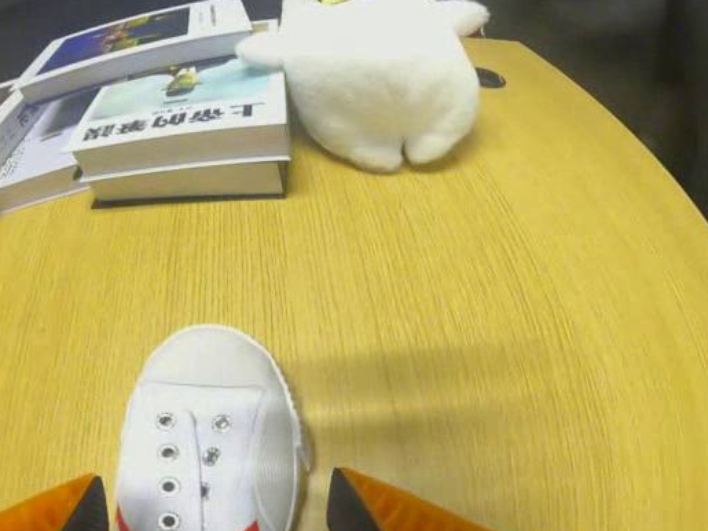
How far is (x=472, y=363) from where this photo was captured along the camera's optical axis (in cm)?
25.1

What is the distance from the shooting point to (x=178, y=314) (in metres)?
0.269

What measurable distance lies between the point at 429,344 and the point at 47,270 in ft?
0.937

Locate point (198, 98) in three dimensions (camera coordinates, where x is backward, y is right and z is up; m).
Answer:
(-0.312, -0.109, 0.151)

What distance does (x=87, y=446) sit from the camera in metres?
0.208

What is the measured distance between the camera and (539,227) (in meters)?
0.318

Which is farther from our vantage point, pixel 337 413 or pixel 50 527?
pixel 337 413

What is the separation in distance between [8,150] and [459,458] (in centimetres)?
49.9

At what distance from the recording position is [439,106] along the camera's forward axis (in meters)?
0.307

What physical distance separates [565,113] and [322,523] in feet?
1.604

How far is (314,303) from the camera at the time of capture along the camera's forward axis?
0.275 meters

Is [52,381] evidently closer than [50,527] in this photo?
No

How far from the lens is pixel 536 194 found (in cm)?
34.1

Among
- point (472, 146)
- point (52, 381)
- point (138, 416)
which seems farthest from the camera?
point (472, 146)

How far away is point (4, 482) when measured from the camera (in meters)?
0.183

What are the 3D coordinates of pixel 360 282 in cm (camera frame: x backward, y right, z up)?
(-28.5, 0.5, -1.2)

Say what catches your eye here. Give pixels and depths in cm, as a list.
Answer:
- wooden tabletop [490, 345]: 25.8 cm
- white plush duck [374, 63]: 28.6 cm
- white canvas shoe [201, 516]: 14.7 cm

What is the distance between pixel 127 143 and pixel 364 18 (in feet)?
0.659
